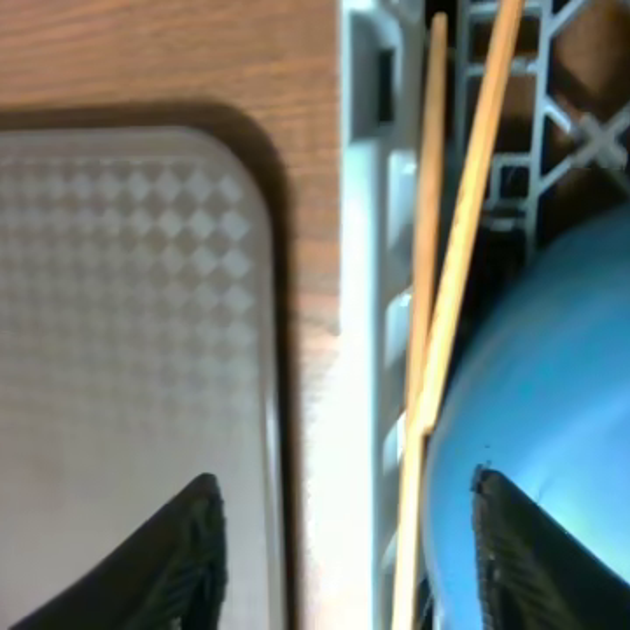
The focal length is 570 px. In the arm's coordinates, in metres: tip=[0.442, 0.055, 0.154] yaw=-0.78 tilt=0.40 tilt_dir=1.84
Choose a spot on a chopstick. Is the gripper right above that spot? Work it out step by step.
Chopstick: at (422, 408)
Spot straight below the gripper: (432, 373)
Error right in the picture ≈ -0.003 m
Error up in the picture ≈ -0.011 m
Picture right, in the arm's axes = (cos(yaw), sin(yaw)) = (cos(-0.78), sin(-0.78)) = (0.711, -0.703)
Picture up, in the arm's axes = (-sin(yaw), cos(yaw)) = (0.703, 0.711)
Move = error right × picture right + error up × picture up = -0.003 × (0.711, -0.703) + (-0.011) × (0.703, 0.711) = (-0.010, -0.006) m
New position = tip + move = (0.442, 0.055) + (-0.010, -0.006) = (0.432, 0.049) m
Distance to move = √((-0.010)² + (-0.006)²) = 0.012 m
Lined up (within 0.02 m)? 0.012 < 0.02, so yes
